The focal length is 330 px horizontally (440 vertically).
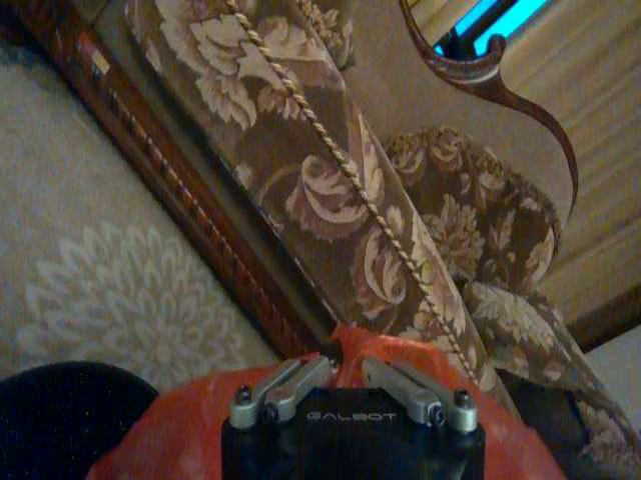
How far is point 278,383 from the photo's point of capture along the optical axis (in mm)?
146

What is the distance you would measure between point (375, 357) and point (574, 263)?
2.835m

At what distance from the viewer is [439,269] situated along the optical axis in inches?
27.77

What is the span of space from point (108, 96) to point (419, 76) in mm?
1148

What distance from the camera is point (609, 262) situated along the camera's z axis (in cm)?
234.0

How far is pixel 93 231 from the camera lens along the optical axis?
1.999 feet

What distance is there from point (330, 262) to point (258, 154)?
195 mm

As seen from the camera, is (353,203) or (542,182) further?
(542,182)

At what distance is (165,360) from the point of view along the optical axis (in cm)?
63.2

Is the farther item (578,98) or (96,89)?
(578,98)

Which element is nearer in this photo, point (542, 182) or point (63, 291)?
point (63, 291)

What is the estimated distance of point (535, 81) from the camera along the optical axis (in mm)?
1904

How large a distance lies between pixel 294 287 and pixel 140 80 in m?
0.432

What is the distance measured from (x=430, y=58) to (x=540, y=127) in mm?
578

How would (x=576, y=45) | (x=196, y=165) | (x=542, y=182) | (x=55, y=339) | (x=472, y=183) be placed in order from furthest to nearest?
(x=576, y=45), (x=542, y=182), (x=472, y=183), (x=196, y=165), (x=55, y=339)

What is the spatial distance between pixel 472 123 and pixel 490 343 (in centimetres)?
75.2

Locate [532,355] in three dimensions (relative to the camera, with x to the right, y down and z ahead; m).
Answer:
(0.666, 0.271, 1.038)

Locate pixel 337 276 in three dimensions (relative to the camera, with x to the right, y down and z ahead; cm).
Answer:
(2.4, 4.8, 62.2)

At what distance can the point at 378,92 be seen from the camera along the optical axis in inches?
50.87

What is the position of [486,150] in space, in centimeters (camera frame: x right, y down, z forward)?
(64.5, -27.7, 129.6)

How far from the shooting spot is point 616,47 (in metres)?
1.863

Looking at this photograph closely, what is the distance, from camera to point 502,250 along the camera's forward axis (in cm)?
132.9

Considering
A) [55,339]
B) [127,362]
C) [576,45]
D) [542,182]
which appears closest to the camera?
[55,339]
